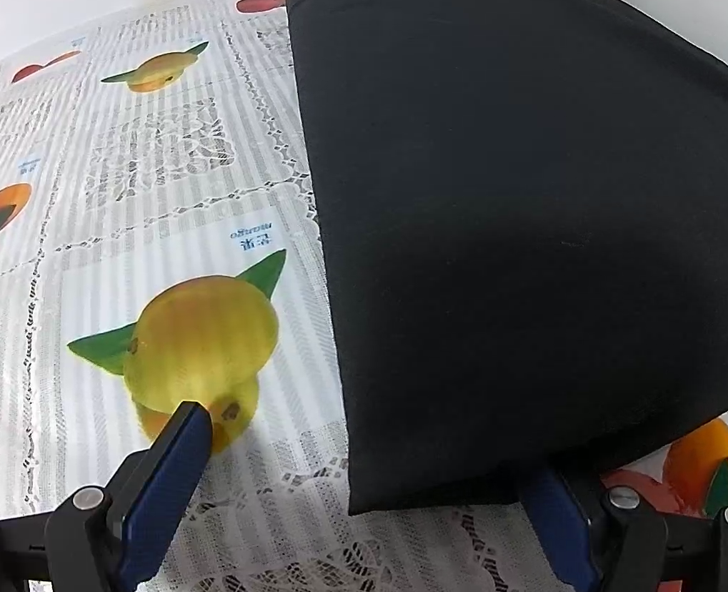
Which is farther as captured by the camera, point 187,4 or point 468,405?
point 187,4

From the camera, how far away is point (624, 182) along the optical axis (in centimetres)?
10.9

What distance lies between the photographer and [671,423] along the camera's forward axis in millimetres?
91

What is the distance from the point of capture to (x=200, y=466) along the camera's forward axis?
105mm

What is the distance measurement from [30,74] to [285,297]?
15.57 inches

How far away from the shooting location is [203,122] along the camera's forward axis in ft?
0.709

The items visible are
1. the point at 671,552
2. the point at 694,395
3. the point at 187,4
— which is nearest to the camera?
the point at 671,552

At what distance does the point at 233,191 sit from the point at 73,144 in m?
0.133

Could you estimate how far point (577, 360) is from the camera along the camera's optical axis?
0.293ft

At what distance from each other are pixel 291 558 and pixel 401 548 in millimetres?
29

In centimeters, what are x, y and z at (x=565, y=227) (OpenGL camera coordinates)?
(5.1, 1.7, -10.2)

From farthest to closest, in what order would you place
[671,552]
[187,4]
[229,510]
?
1. [187,4]
2. [229,510]
3. [671,552]

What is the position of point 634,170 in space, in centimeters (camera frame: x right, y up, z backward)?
(8.2, 3.8, -11.1)

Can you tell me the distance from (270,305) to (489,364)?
0.270 feet

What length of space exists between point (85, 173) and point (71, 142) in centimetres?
4.7

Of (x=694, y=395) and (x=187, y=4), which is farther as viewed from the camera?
(x=187, y=4)

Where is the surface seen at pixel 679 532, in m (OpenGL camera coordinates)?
(0.062, -0.046, -0.060)

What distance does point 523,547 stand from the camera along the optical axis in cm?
10.2

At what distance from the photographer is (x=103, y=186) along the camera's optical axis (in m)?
0.188

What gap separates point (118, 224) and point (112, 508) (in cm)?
14.1

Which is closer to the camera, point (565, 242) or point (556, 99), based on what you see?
point (565, 242)

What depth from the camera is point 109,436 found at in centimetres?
11.8

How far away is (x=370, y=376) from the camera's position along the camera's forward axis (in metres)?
0.096
